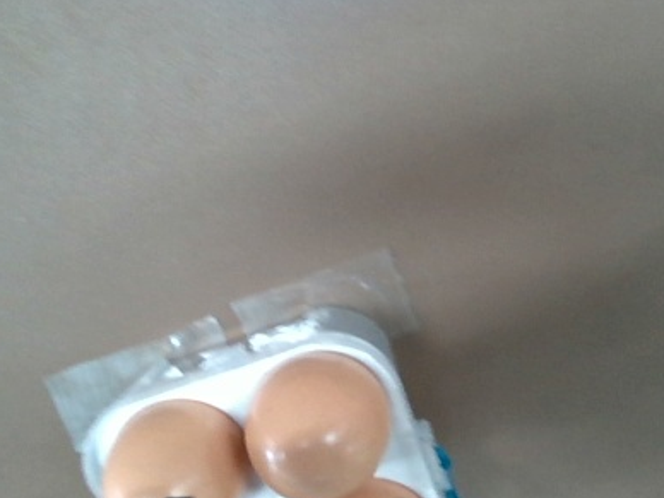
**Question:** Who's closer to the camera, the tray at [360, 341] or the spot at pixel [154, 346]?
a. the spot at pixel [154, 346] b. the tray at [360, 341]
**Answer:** b. the tray at [360, 341]

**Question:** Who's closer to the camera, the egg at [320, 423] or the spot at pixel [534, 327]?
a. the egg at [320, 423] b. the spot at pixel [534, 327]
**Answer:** a. the egg at [320, 423]

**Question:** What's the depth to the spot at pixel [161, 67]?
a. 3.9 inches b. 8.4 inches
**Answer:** b. 8.4 inches

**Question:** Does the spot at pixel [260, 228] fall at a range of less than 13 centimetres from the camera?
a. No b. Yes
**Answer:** a. No

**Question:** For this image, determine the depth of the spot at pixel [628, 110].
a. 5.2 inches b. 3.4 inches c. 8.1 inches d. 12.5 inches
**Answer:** c. 8.1 inches

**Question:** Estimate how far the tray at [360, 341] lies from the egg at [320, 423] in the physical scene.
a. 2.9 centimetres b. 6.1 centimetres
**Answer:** a. 2.9 centimetres

